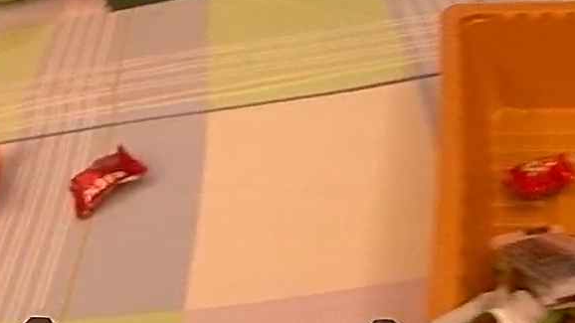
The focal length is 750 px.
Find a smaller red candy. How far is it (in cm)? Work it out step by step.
Position in the image: (99, 179)
Endpoints: (74, 201), (133, 157)
Apparent size = √((133 - 74)² + (201 - 157)²) = 74 px
Real size ≈ 4.7 cm
Depth = focal length × real size / apparent size = 750 × 4.7 / 74 = 47.6 cm
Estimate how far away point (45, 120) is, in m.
0.565
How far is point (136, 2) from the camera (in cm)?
66.9
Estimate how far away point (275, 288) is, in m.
0.393
